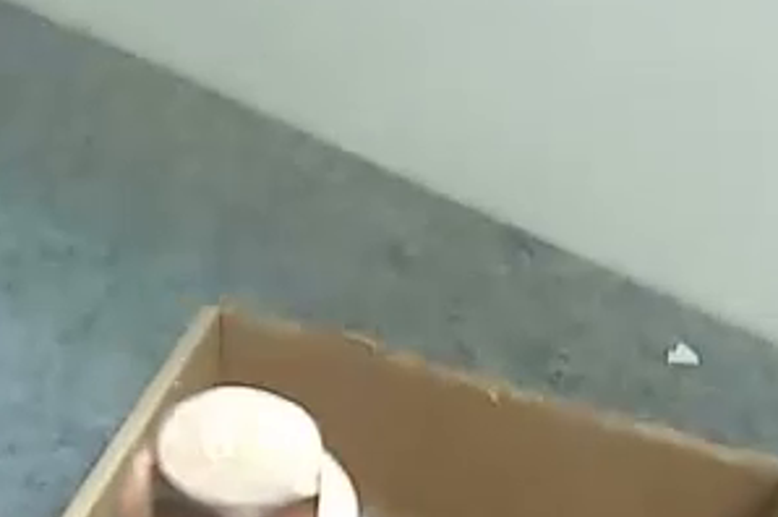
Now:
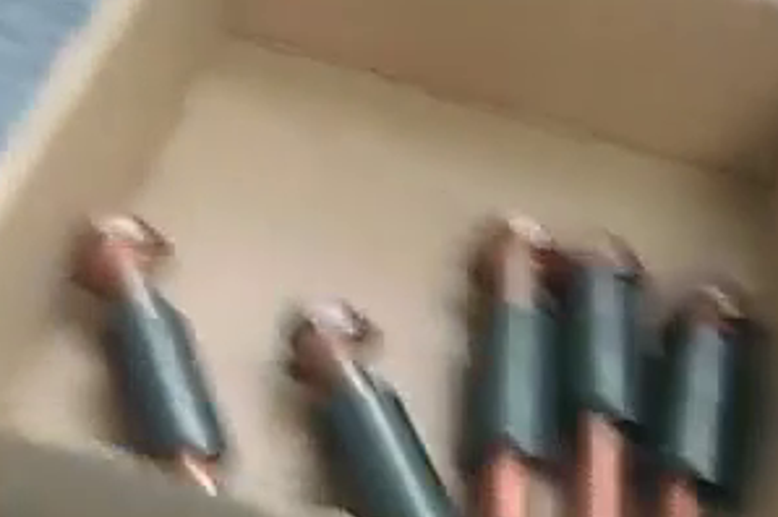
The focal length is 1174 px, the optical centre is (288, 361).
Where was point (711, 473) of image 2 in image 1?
out of view
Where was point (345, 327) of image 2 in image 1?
out of view
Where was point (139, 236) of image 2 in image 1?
out of view
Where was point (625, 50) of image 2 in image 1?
[578, 491]
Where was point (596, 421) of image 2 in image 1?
out of view
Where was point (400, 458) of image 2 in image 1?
out of view
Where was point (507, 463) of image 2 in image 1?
out of view
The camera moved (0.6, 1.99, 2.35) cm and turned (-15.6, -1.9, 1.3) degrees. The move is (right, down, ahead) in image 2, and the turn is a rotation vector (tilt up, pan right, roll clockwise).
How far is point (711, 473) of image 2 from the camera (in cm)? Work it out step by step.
Same point in image 1: out of view, so can't triangulate
Estimated depth ≈ 21.4 cm
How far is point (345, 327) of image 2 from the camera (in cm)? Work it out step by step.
Same point in image 1: out of view, so can't triangulate
Estimated depth ≈ 23.3 cm
